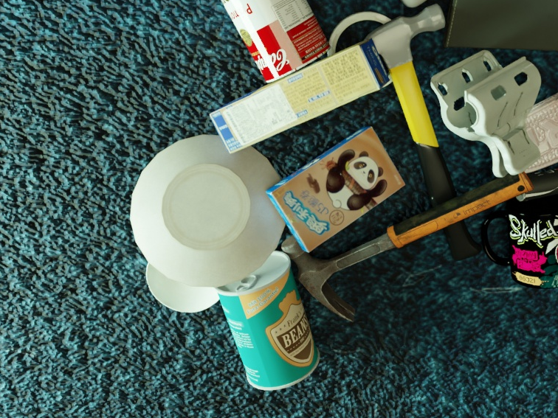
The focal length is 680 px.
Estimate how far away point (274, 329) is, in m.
0.814
